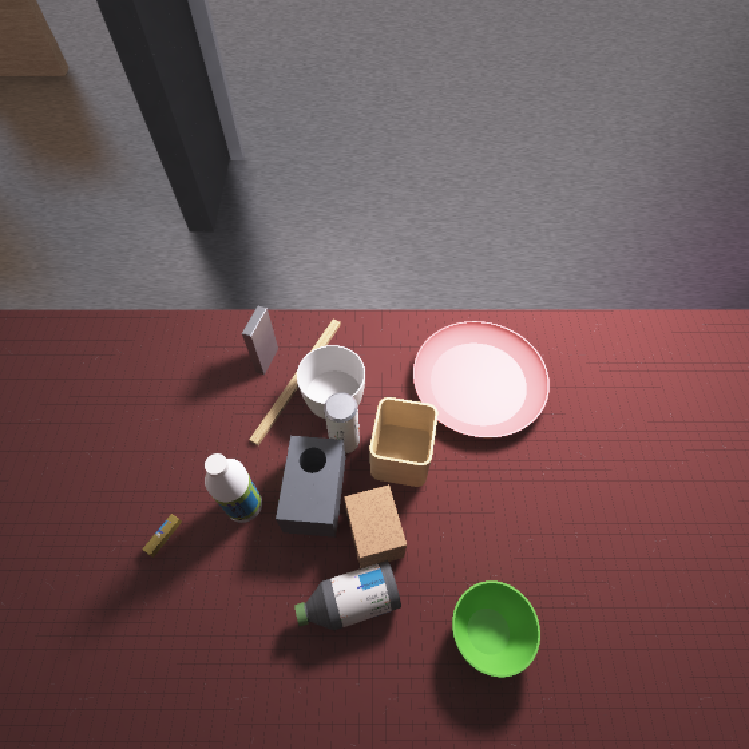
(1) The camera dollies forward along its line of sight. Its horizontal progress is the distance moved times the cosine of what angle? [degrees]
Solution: 59 deg
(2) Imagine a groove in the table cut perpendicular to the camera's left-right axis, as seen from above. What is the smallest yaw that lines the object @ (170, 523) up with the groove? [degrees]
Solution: 31 deg
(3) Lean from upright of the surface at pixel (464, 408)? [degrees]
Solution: 90 deg
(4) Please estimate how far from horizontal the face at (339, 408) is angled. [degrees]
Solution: 0 deg
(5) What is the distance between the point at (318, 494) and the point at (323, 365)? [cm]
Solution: 27.2 cm
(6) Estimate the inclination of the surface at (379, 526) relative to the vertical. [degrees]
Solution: 90 deg
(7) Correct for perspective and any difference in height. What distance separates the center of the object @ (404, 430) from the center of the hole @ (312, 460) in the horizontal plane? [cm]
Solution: 15.2 cm
